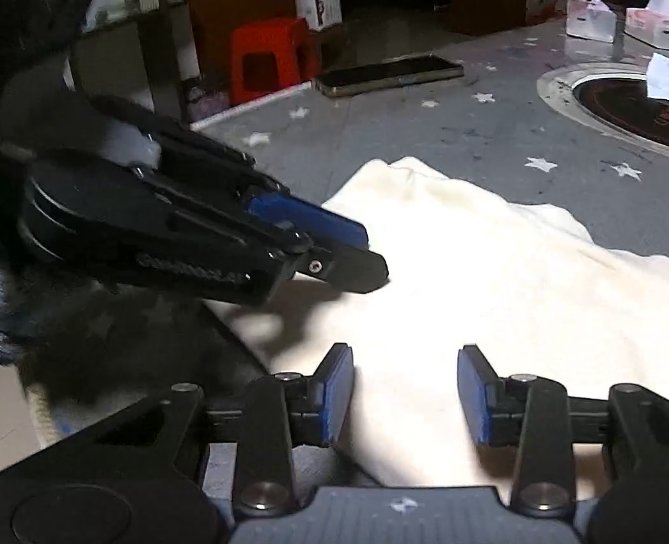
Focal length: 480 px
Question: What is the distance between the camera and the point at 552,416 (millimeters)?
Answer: around 78 mm

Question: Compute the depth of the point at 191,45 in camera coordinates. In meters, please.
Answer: around 1.852 m

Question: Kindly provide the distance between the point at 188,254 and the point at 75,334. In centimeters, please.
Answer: around 15.1 cm

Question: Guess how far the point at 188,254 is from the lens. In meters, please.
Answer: around 0.133 m

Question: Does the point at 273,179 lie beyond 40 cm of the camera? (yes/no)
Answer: no

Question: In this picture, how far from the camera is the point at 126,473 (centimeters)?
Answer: around 5.9 cm

